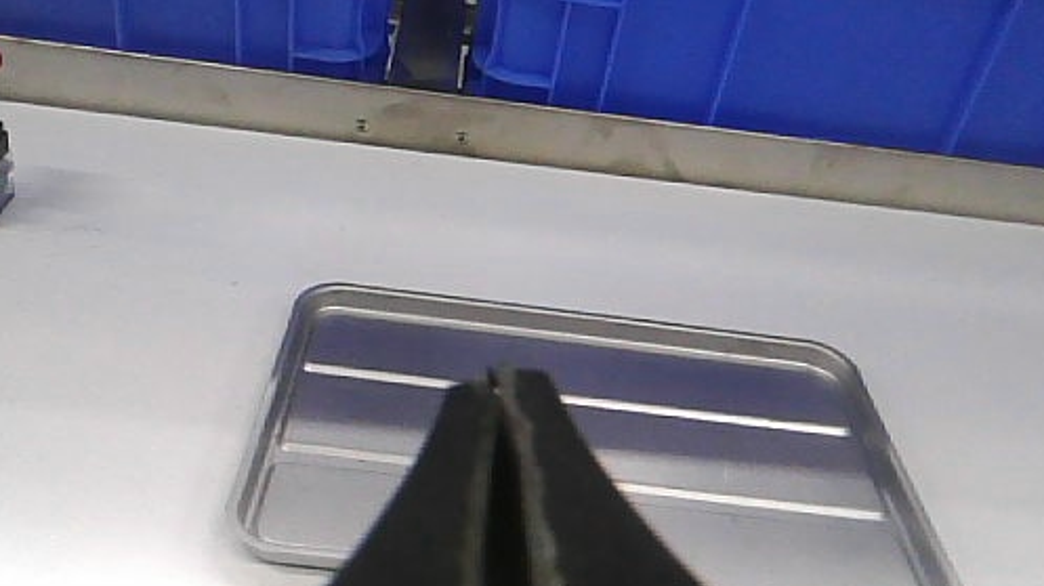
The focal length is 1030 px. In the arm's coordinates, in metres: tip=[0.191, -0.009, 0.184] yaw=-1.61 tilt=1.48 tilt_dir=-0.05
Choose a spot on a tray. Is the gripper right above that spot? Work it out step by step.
Tray: at (746, 444)
Going straight down, the gripper lands: below the picture
Error right in the picture ≈ 0.112 m
Error up in the picture ≈ 0.222 m
Picture right, in the arm's axes = (cos(yaw), sin(yaw)) = (cos(-1.61), sin(-1.61)) = (-0.039, -0.999)
Picture up, in the arm's axes = (-sin(yaw), cos(yaw)) = (0.999, -0.039)
Move = error right × picture right + error up × picture up = 0.112 × (-0.039, -0.999) + 0.222 × (0.999, -0.039) = (0.217, -0.121) m
Target = tip + move = (0.191, -0.009) + (0.217, -0.121) = (0.408, -0.130) m
Length of the move = √(0.217² + (-0.121)²) = 0.248 m
Lined up (within 0.02 m)? 0.248 ≥ 0.02, so no
